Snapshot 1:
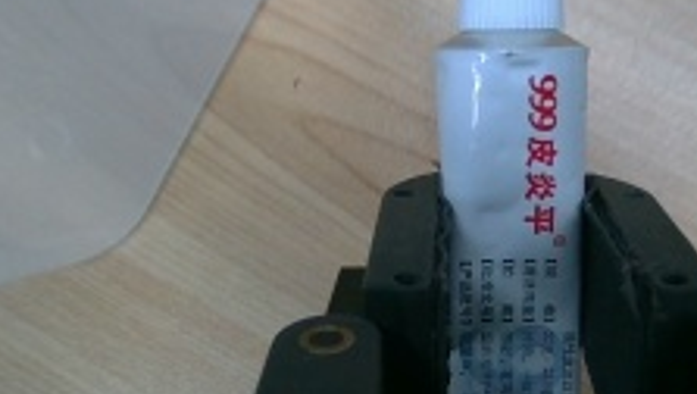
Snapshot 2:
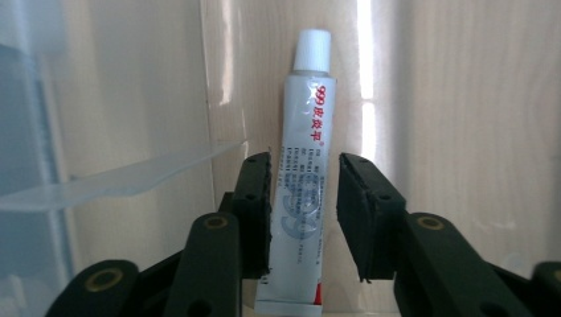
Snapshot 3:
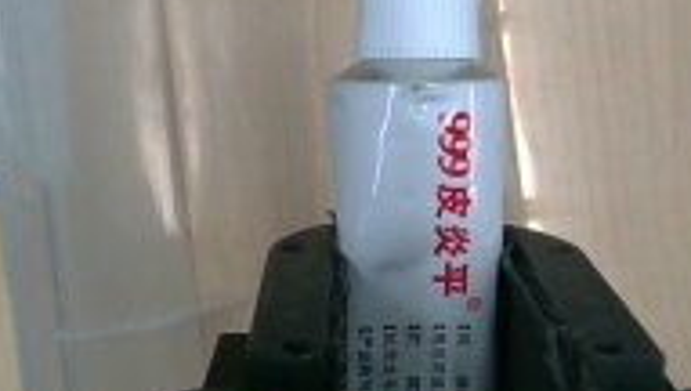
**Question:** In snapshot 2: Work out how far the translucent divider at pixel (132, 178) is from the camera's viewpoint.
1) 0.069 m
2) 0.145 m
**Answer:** 2

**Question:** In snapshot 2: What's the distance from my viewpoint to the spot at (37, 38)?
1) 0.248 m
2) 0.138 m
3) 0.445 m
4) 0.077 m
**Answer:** 2

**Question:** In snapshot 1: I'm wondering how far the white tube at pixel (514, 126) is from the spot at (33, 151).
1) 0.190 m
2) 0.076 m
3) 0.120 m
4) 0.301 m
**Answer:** 3

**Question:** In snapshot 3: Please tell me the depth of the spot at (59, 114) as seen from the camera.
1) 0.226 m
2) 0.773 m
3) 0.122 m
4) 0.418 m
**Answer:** 1

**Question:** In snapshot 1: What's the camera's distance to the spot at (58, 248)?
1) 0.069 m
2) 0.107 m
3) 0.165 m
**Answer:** 3

